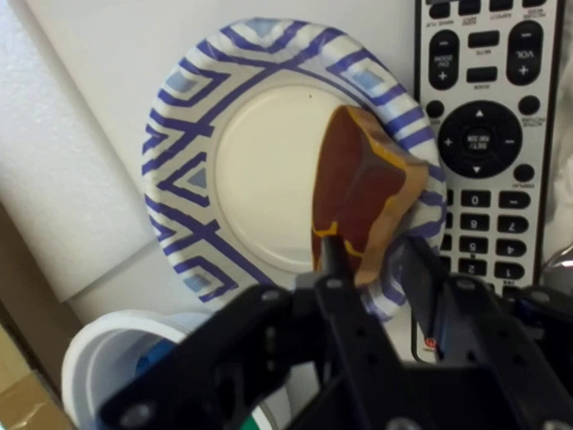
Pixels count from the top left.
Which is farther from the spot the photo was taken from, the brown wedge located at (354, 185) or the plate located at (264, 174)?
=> the plate
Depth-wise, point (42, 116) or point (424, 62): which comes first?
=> point (424, 62)
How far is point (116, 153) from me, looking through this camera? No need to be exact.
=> approx. 275 millimeters
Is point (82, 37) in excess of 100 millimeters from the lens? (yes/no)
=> yes
